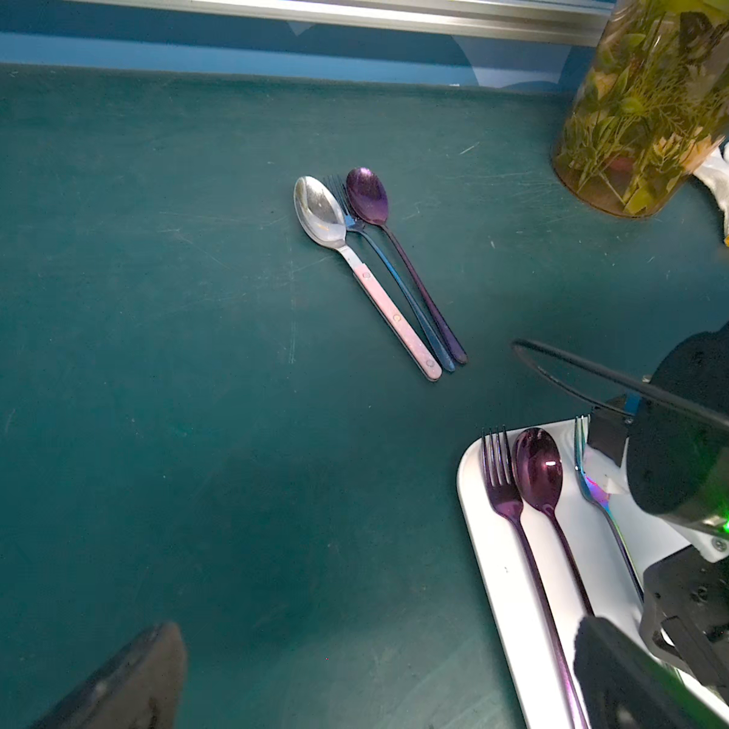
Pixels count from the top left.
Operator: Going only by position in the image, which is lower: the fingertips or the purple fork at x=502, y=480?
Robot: the fingertips
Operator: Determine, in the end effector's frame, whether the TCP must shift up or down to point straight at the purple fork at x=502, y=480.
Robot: down
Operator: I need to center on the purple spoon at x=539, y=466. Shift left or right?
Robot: right
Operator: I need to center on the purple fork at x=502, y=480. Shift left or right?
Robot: right
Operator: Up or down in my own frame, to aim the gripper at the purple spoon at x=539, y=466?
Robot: down
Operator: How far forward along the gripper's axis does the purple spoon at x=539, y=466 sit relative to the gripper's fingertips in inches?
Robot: 6.4 inches
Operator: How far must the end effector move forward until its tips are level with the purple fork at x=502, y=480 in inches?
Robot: 6.4 inches
